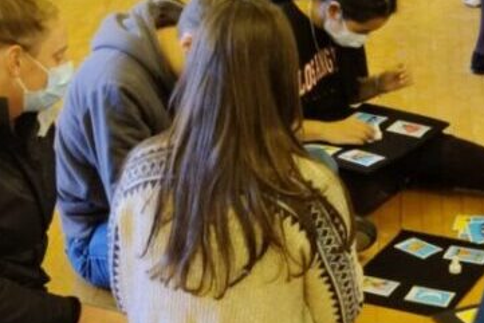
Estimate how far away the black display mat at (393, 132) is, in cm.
349.4
